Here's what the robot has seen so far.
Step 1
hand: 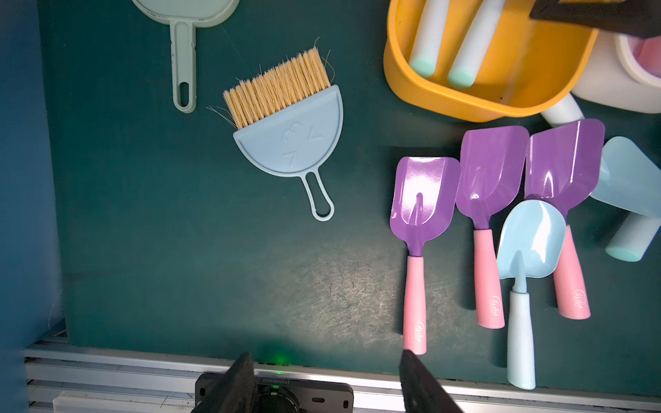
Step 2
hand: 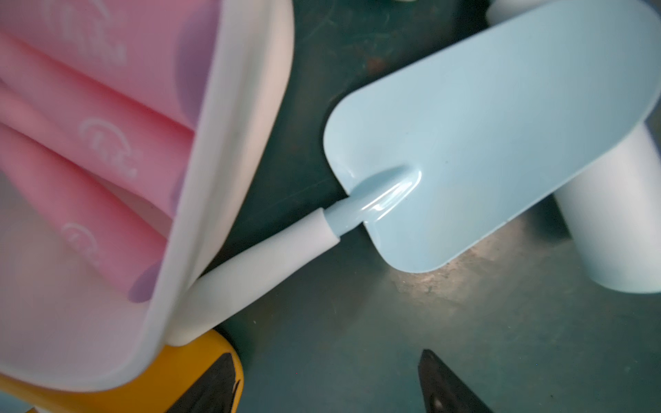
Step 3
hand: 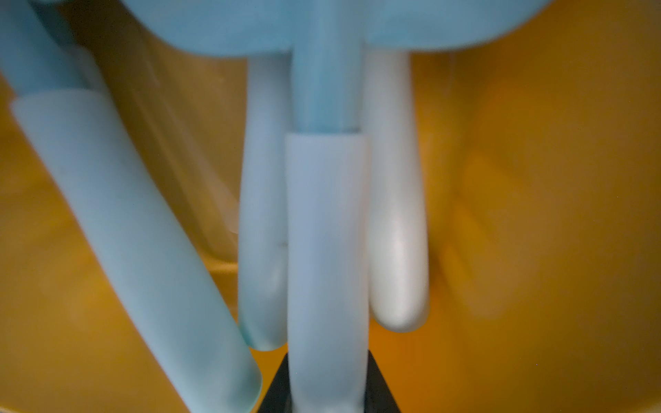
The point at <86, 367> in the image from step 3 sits 0.091 m from the camera.
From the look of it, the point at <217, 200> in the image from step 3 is 0.098 m from the camera.
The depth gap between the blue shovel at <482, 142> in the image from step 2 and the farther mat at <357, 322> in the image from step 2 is 0.054 m.
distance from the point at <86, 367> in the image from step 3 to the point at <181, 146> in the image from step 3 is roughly 0.090 m
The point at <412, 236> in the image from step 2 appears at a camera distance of 0.104 m.
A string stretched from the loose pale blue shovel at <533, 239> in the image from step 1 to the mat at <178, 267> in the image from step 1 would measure 0.410 m.
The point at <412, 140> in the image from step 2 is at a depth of 0.092 m.
